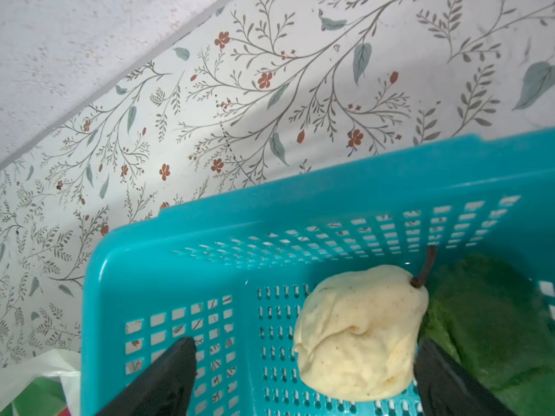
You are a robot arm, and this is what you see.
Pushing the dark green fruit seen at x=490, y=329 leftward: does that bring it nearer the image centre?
yes
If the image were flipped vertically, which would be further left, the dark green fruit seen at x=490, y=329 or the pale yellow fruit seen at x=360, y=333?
the pale yellow fruit
